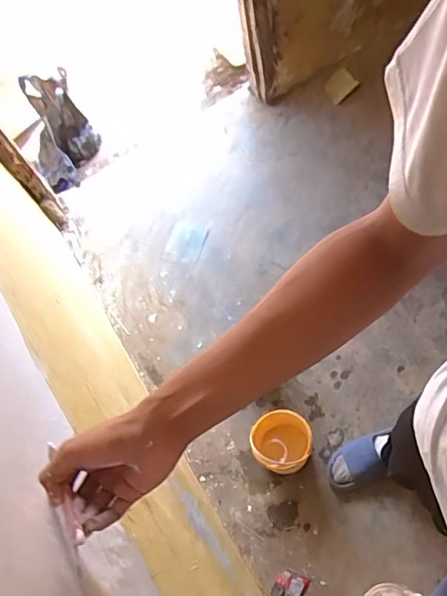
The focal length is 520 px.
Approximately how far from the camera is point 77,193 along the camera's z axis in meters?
1.884

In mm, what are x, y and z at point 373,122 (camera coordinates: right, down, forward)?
(524, -555, 1936)

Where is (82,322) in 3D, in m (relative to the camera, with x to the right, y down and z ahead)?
(-0.410, 0.096, 1.641)

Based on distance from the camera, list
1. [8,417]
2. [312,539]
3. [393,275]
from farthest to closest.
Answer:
[312,539], [8,417], [393,275]

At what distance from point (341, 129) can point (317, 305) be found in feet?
5.262

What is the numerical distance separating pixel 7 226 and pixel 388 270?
1345 millimetres

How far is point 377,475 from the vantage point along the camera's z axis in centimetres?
133.6

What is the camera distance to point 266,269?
1717mm

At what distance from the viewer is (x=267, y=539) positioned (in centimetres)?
132.0

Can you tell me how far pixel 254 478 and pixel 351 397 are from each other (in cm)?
36.8

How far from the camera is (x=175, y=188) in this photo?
1.800 metres

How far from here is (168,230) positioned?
177.6 cm

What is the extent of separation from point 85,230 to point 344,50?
1012mm

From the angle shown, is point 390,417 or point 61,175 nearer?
point 390,417

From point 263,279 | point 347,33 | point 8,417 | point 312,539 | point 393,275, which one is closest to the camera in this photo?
point 393,275

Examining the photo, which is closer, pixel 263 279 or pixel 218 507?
pixel 218 507

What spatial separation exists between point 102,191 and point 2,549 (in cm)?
158.9

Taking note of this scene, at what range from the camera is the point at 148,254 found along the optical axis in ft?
5.774

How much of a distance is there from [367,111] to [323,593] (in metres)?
1.590

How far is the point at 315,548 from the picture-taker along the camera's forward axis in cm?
130.9

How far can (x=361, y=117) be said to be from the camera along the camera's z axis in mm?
1939

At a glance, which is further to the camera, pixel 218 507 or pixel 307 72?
pixel 307 72

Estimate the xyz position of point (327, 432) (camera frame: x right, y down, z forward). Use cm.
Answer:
(29.9, 38.4, 142.4)
